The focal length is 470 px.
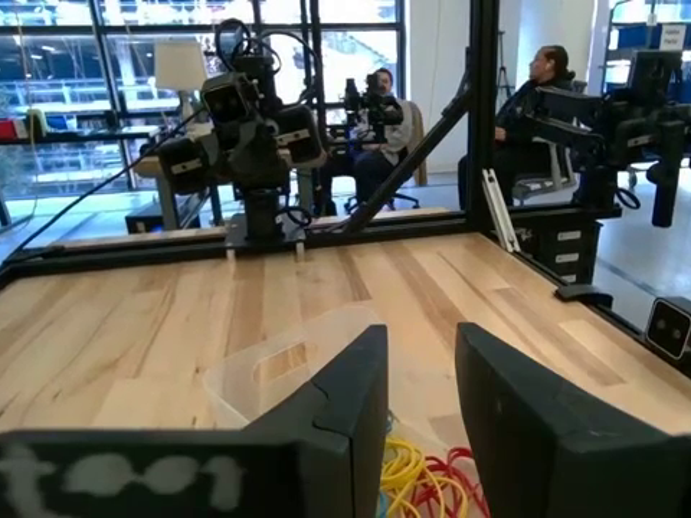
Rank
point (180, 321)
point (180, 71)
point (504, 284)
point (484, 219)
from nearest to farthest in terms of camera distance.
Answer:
point (180, 321), point (504, 284), point (484, 219), point (180, 71)

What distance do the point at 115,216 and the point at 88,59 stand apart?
1.455 metres

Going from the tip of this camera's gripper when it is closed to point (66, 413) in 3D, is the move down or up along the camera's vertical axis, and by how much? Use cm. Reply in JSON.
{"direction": "down", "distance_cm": 10.8}

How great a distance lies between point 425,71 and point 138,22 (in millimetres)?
2466

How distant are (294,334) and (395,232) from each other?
350 millimetres

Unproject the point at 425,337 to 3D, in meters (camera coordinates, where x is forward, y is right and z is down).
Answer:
(0.478, 0.084, 0.081)

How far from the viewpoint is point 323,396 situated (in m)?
0.070

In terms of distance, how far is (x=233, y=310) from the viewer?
0.571 meters

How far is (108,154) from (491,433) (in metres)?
4.603

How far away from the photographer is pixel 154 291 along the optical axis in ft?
2.106

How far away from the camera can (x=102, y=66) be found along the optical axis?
4.020 meters

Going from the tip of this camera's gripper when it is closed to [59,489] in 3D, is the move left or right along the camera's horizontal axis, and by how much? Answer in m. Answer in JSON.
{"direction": "left", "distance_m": 0.041}

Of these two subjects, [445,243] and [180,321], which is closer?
[180,321]

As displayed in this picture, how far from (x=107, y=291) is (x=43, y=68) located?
14.053 feet

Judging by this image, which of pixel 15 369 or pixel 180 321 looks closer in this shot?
pixel 15 369

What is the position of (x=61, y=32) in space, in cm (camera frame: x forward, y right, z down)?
(394.3, -228.2, -182.8)

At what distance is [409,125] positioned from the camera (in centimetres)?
220.6

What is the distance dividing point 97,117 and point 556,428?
4623 millimetres

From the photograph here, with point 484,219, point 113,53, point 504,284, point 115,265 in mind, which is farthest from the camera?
point 113,53

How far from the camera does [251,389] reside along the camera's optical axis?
414 mm

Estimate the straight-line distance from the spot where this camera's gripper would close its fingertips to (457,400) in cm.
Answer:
29.5

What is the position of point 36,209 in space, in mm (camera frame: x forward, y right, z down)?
(4175, -2622, -422)

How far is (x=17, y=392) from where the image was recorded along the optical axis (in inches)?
17.23

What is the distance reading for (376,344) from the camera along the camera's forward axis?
92 millimetres

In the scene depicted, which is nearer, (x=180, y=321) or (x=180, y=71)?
(x=180, y=321)

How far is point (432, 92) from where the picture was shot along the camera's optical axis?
14.258 feet

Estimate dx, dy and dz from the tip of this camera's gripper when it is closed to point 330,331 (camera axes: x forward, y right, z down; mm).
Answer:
(395, -34, 58)
